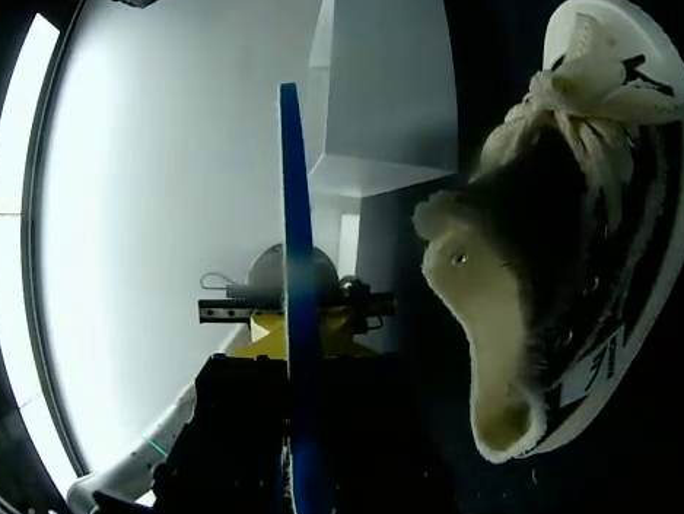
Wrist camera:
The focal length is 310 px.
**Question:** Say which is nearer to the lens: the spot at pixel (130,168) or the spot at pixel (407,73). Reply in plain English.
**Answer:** The spot at pixel (407,73), by the look of it.

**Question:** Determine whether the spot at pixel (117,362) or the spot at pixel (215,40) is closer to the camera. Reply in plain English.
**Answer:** Pretty sure it's the spot at pixel (215,40).

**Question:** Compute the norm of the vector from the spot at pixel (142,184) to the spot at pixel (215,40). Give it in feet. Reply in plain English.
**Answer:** approx 3.0 ft

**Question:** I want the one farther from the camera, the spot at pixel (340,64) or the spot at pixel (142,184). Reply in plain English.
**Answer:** the spot at pixel (142,184)

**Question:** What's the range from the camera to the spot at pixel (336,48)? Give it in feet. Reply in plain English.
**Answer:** Roughly 0.8 ft.

